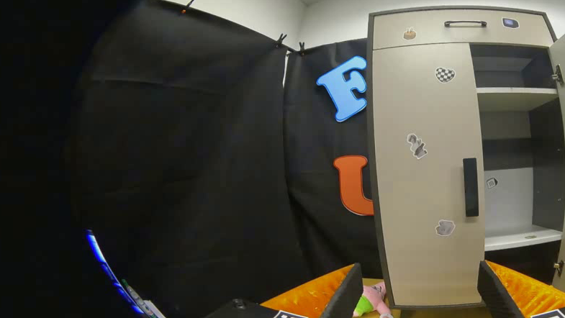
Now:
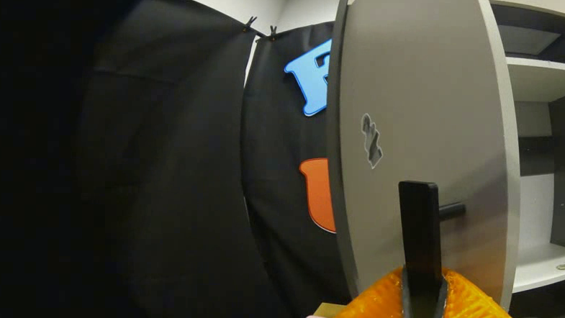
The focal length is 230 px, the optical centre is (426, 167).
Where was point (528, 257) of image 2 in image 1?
[510, 232]
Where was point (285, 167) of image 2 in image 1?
[321, 163]
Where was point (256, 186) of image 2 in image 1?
[296, 179]
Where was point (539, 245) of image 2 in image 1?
[523, 225]
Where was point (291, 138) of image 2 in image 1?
[325, 140]
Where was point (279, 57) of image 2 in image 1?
[310, 71]
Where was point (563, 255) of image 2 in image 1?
[536, 230]
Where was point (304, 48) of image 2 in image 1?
[332, 64]
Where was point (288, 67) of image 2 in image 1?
[319, 81]
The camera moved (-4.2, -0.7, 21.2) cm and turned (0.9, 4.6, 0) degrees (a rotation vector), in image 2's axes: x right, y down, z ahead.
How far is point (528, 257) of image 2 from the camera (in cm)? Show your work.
Match in image 1: (510, 232)
Lens distortion: too large to triangulate
Depth by eye ≈ 50.8 cm
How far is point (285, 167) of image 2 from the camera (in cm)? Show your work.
Match in image 1: (321, 163)
Lens distortion: too large to triangulate
Depth by eye ≈ 75.0 cm
